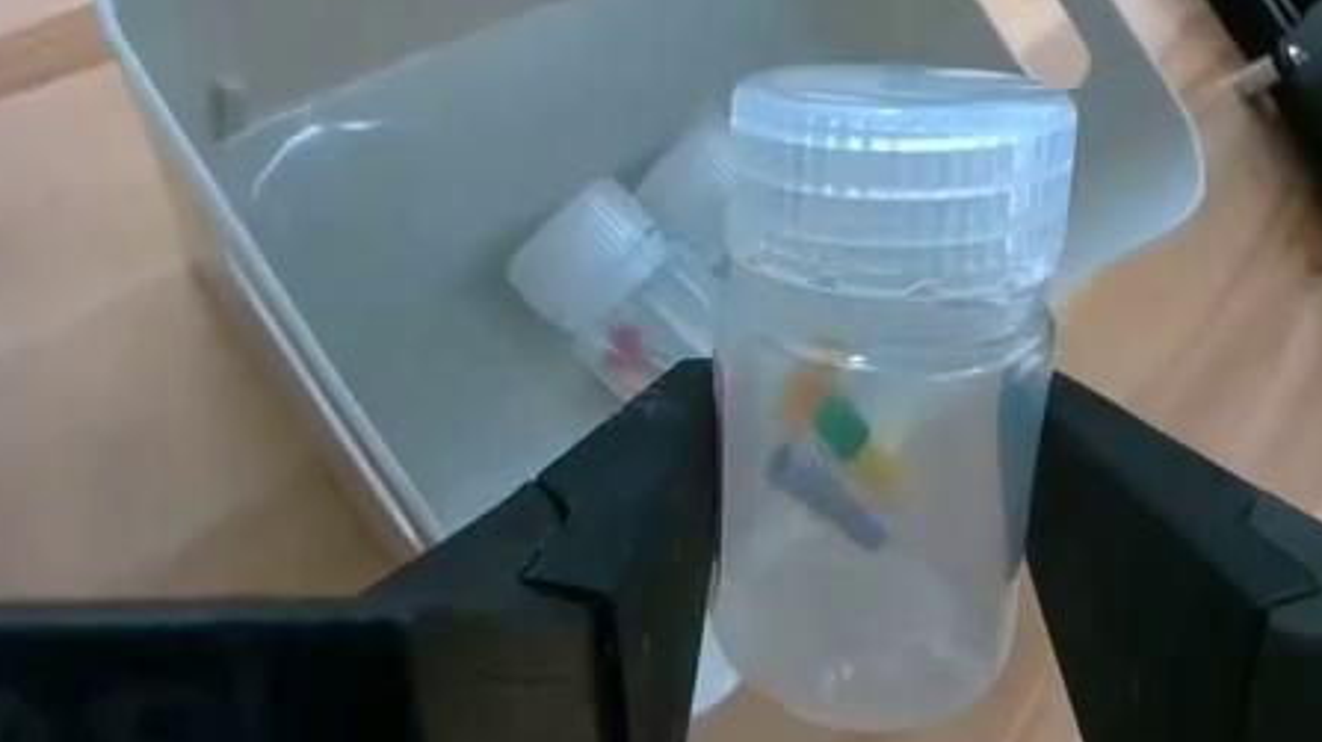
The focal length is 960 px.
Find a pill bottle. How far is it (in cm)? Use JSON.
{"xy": [906, 158], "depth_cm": 8.7}
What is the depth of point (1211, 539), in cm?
6.6
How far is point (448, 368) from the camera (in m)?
0.207
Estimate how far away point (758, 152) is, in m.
0.092
